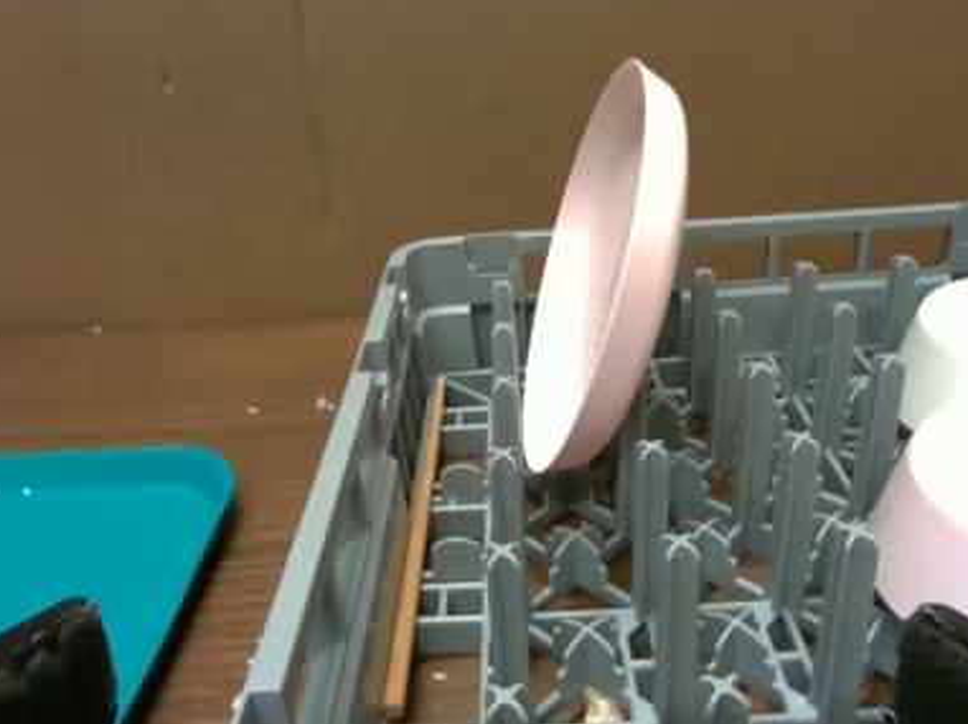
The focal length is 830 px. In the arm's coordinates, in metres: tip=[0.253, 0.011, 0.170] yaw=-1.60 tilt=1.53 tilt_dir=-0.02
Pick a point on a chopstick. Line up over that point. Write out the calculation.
Chopstick: pixel (412, 557)
Going straight down, the gripper lands: below the picture
Gap right in the picture ≈ -0.051 m
Gap up in the picture ≈ 0.204 m
Picture right, in the arm's axes = (cos(yaw), sin(yaw)) = (cos(-1.60), sin(-1.60)) = (-0.029, -1.000)
Picture up, in the arm's axes = (-sin(yaw), cos(yaw)) = (1.000, -0.029)
Move = gap right · picture right + gap up · picture up = -0.051 · (-0.029, -1.000) + 0.204 · (1.000, -0.029) = (0.205, 0.045) m
New position = tip + move = (0.253, 0.011) + (0.205, 0.045) = (0.458, 0.056) m
Distance to move = √(0.205² + 0.045²) = 0.210 m
Already lined up (within 0.02 m)? 0.210 ≥ 0.02, so no
